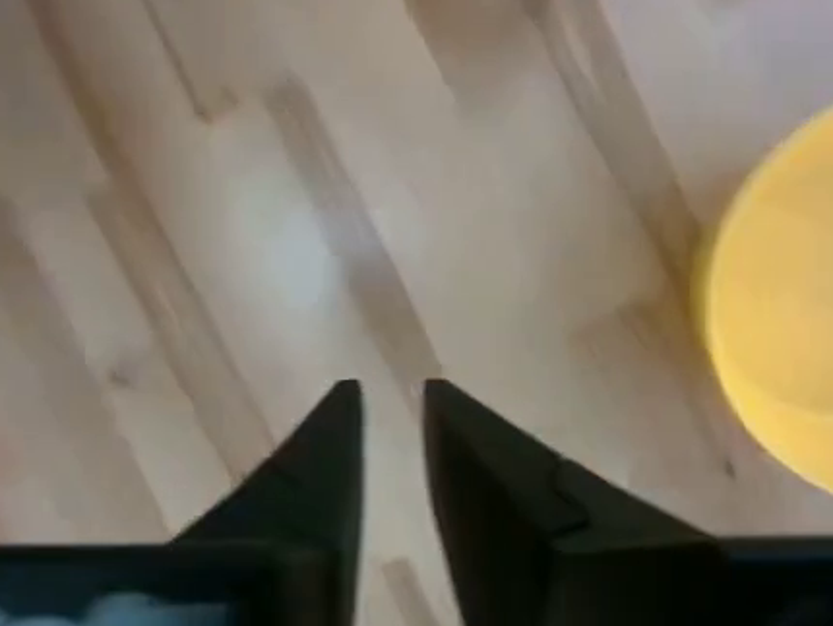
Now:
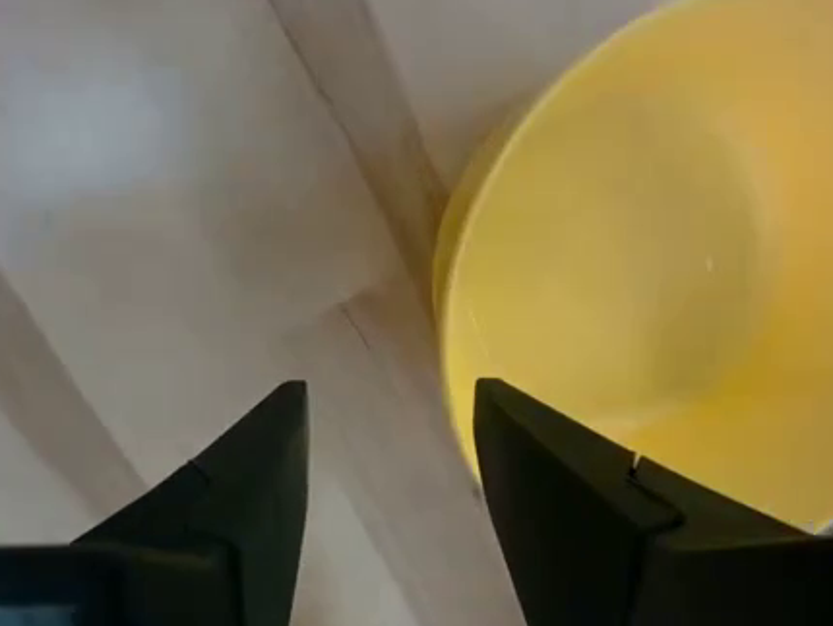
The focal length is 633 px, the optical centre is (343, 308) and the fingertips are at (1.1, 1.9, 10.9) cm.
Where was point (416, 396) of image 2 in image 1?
[676, 382]
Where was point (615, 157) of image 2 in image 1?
out of view
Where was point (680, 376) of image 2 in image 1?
out of view
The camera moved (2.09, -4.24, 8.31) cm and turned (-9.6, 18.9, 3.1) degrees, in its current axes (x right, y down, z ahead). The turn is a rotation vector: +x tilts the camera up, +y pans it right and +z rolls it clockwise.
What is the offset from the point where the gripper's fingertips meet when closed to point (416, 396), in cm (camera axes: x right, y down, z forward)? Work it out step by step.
Same point in image 1: (676, 382)
Lens distortion: small
Without the rotation = (676, 382) rotated by (9.6, -18.9, -3.1) degrees = (441, 262)
Parallax in y = 262 − 396 = -134 px
Pixels from centre = 262 − 308 = -46 px
Depth = (focal length × move down − pixels from centre × move ahead) / parallax = (633 × (-4.24) − (-46) × 8.31) / (-134) = (-2683.92 − (-382.26)) / (-134) = -2301.66 / (-134) = 17.2 cm
Right of the camera = (x − centre x) × depth / focal length = (416 − 343) × 17.2 / 633 = 2.0 cm
Down from the camera = (y − centre y) × depth / focal length = (396 − 308) × 17.2 / 633 = 2.4 cm
Offset = (right, down, depth) − fingertips = (2.0, 2.4, 17.2) − (1.1, 1.9, 10.9) = (0.9, 0.5, 6.3) cm
Would closing now pinch that exact spot? no
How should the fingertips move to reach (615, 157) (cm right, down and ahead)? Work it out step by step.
Same point in image 1: out of view, so can't triangulate
Estimated depth ≈ 15.6 cm
Right of the camera = (x − centre x) × depth / focal length = (615 − 343) × 15.6 / 633 = 6.7 cm
Down from the camera = (y − centre y) × depth / focal length = (157 − 308) × 15.6 / 633 = -3.7 cm
Offset = (right, down, depth) − fingertips = (6.7, -3.7, 15.6) − (1.1, 1.9, 10.9) = (5.6, -5.6, 4.7) cm
Would closing now pinch that exact spot? no
